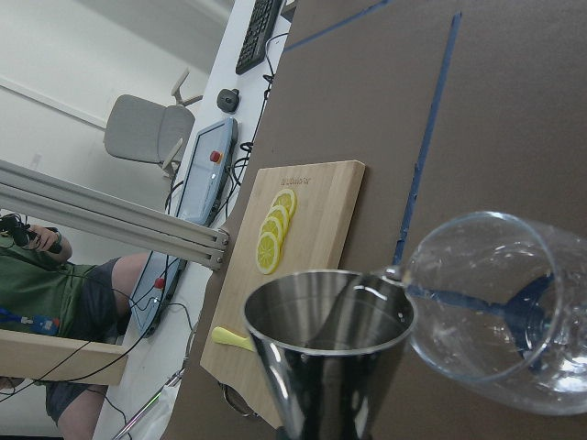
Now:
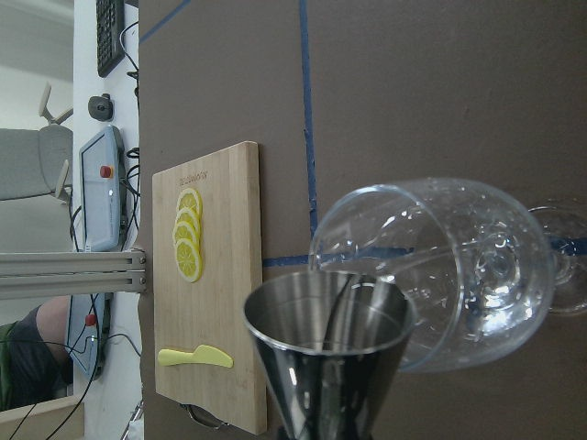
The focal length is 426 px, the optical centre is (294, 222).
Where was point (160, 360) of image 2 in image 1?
[212, 336]
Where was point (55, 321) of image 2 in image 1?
[128, 275]
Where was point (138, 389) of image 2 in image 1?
[180, 358]
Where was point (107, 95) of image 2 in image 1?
[237, 91]
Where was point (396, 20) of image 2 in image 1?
[539, 84]
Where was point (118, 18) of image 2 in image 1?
[269, 27]
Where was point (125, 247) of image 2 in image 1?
[210, 227]
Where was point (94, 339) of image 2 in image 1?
[156, 301]
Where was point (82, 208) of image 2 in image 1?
[183, 183]
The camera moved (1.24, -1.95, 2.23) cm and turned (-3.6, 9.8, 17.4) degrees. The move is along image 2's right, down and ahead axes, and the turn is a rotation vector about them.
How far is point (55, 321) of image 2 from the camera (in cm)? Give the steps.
Same point in image 1: (128, 275)
Lens distortion: small
Without the rotation = (128, 275) rotated by (3.6, -9.8, -17.4) degrees = (63, 314)
Disparity in x = 63 - 55 = 8 px, too small to triangulate
Depth ≈ 133.4 cm
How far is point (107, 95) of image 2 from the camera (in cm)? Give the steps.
Same point in image 1: (237, 91)
Lens distortion: small
Without the rotation = (237, 91) rotated by (3.6, -9.8, -17.4) degrees = (115, 91)
Disparity in x = 115 - 107 = 8 px, too small to triangulate
Depth ≈ 112.0 cm
